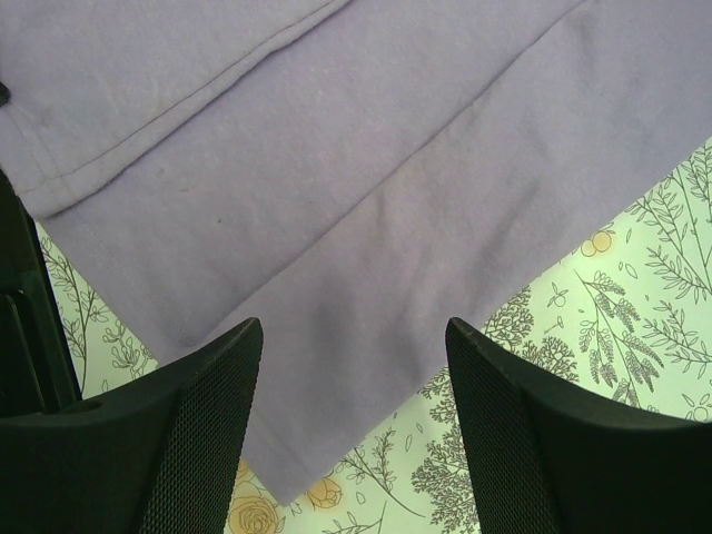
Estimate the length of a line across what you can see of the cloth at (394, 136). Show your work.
Real size ≈ 16.4 cm
Endpoints: (307, 35), (522, 284)
Size in the image = sqrt((522 - 307)^2 + (284 - 35)^2) = 329 px
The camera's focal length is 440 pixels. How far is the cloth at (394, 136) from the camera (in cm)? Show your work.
Distance from the camera = focal length * real size / size in the image = 440 * 16.4 / 329 = 21.9 cm
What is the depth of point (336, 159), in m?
0.217
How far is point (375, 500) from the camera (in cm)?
22.8
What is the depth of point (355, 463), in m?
0.227
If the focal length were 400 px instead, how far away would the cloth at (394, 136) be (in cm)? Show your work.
Distance from the camera = focal length * real size / size in the image = 400 * 16.4 / 329 = 19.9 cm
